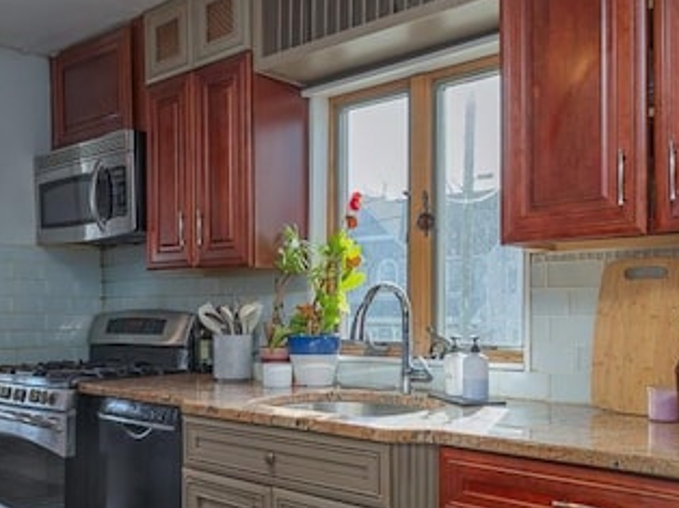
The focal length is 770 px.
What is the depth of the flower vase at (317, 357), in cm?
268.4
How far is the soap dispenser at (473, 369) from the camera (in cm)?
225.8
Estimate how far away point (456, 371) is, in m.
2.297
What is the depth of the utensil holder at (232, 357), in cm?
295.0
